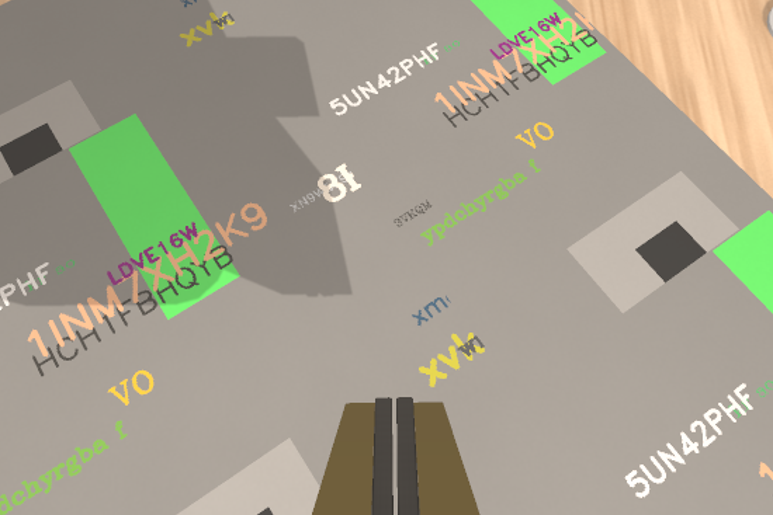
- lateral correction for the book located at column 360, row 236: 0.7 cm left
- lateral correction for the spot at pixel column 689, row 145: 6.6 cm right
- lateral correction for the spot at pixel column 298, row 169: 2.1 cm left
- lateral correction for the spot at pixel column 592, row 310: 4.0 cm right
